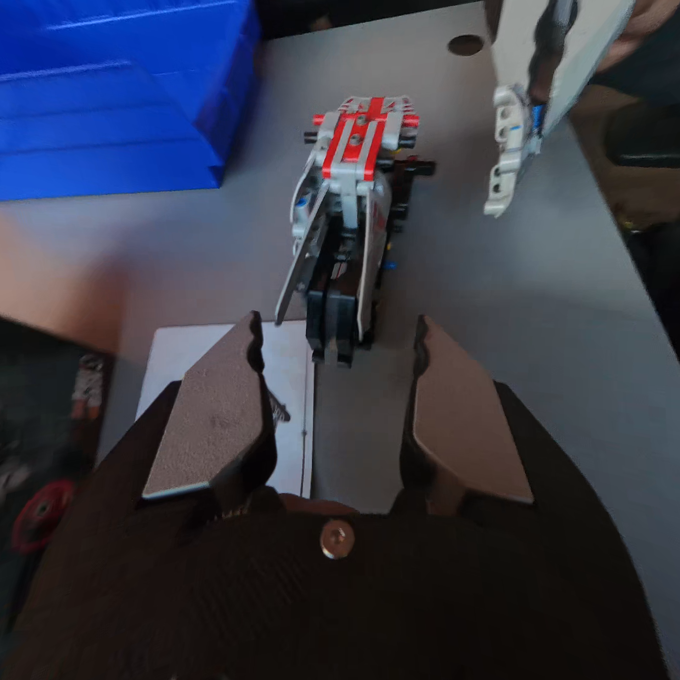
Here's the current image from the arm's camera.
What's the depth of point (578, 429) in this frame? In mm, please.
Answer:
~166 millimetres
So how far away from us is point (327, 369) in this picture? In mm, please.
Answer:
~195 millimetres
So which is further, point (248, 399) or point (3, 630)?
Answer:
Point (3, 630)
